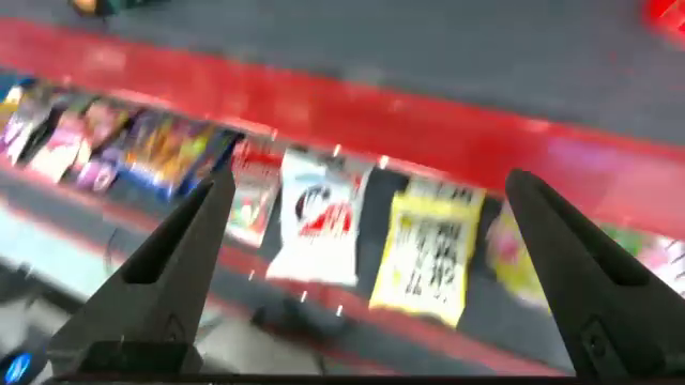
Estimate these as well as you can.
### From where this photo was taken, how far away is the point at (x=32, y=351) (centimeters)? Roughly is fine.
30 cm

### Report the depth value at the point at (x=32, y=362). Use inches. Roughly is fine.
11 in

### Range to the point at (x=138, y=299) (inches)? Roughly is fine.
3 in

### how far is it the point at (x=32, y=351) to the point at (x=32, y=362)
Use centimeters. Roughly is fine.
1 cm

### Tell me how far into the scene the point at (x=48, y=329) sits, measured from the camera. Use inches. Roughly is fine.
12 in

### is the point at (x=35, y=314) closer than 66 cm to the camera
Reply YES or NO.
YES

